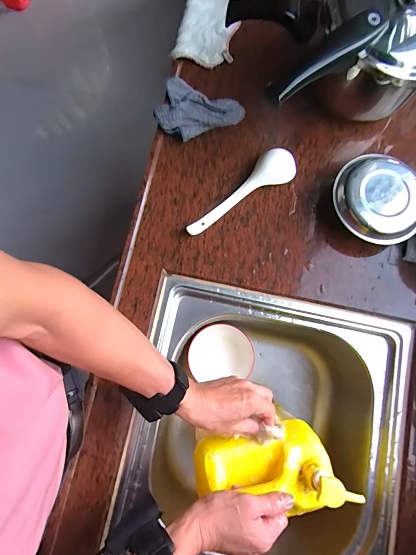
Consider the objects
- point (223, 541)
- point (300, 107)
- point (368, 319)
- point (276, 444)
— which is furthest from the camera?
point (300, 107)

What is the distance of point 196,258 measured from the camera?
22.03 inches

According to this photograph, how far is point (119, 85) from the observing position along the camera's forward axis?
64.03 inches

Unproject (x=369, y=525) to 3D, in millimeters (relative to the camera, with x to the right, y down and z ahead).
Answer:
(243, 373, 504)

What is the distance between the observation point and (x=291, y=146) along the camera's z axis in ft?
1.981

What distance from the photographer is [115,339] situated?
1.146ft

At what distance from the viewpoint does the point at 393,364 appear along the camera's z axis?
0.553 metres

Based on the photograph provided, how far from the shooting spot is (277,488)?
0.422m

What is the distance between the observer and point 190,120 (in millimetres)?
586

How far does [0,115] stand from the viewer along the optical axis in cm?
155.9

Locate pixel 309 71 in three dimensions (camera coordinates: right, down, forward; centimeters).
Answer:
(13.8, -27.8, 45.2)

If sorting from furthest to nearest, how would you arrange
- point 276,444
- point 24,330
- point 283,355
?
point 283,355 → point 276,444 → point 24,330

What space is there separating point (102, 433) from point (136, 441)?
54 millimetres

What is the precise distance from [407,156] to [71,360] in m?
0.652

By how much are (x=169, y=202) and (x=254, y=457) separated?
16.53 inches

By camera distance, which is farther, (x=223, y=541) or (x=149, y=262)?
(x=149, y=262)

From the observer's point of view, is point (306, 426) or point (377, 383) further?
point (377, 383)

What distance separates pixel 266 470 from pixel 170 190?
0.456 meters

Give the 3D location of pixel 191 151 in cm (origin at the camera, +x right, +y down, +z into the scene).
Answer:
(-3.0, -22.5, 59.7)

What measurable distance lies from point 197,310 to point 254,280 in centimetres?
11.0

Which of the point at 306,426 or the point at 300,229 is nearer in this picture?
the point at 306,426

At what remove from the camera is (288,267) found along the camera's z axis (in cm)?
56.0

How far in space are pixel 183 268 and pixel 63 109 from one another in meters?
1.529
